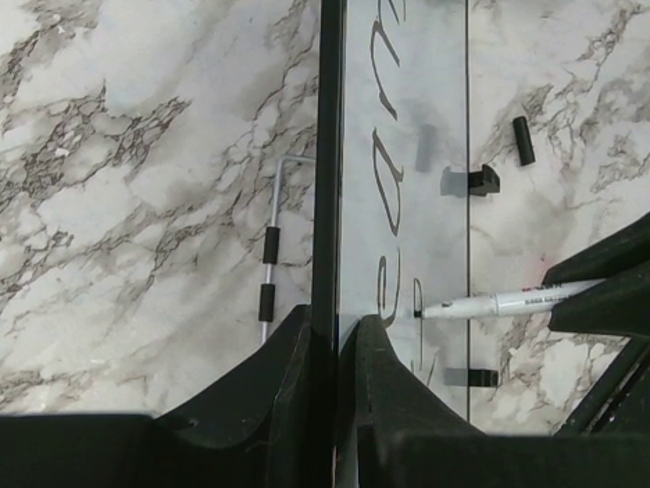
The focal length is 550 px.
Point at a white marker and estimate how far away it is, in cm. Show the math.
Location: (532, 301)
Endpoints: (422, 315), (576, 294)
Apparent span = √((576 − 422)² + (315 − 294)²) = 155 px
Physical span ≈ 6.1 cm
Distance = focal length × physical span / apparent span = 550 × 6.1 / 155 = 21.6 cm
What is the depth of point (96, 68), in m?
0.371
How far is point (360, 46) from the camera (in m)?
0.152
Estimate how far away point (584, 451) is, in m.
0.034
